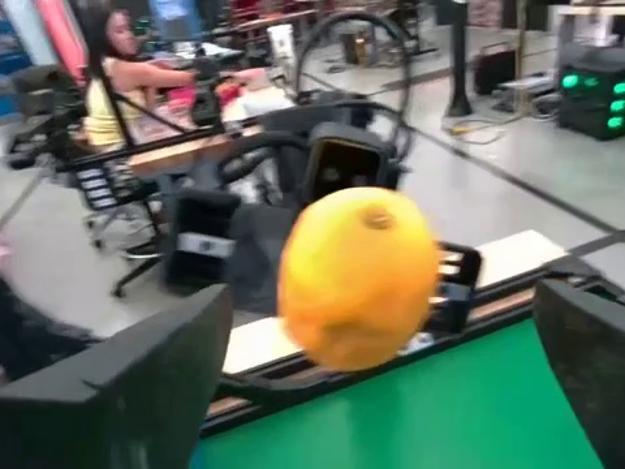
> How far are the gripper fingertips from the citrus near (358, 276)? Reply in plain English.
Straight-line range from the fingertips to the citrus near (358, 276): 21 mm.
